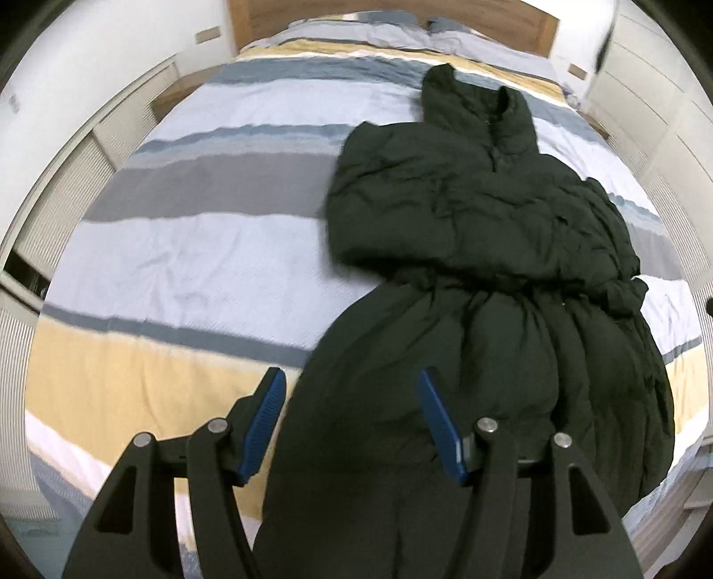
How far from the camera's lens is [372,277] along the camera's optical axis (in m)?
0.316

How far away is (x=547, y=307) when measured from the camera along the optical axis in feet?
0.798

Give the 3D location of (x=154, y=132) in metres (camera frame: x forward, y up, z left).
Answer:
(0.477, 0.440, 0.526)

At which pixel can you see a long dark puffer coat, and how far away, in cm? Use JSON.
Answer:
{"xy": [490, 222], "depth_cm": 24.8}

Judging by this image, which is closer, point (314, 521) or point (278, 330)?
point (314, 521)

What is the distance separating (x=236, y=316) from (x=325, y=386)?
0.135 metres

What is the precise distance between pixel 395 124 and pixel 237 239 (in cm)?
31.2

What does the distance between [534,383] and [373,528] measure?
0.179 m

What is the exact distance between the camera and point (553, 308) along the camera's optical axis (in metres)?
0.242

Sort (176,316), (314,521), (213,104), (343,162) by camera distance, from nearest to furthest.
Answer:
(314,521) < (176,316) < (343,162) < (213,104)

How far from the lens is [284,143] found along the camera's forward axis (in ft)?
1.436

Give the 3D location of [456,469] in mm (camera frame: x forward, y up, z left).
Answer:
(64, -49, -30)

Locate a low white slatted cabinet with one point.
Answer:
(67,187)

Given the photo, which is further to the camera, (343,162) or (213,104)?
(213,104)

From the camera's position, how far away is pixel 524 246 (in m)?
0.237

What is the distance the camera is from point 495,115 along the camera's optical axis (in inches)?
16.40

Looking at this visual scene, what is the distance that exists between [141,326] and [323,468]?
283 millimetres

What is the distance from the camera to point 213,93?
1.833 feet

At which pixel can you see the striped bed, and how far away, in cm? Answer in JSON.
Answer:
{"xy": [178, 249], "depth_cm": 32.5}

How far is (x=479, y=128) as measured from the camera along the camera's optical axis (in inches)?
16.25
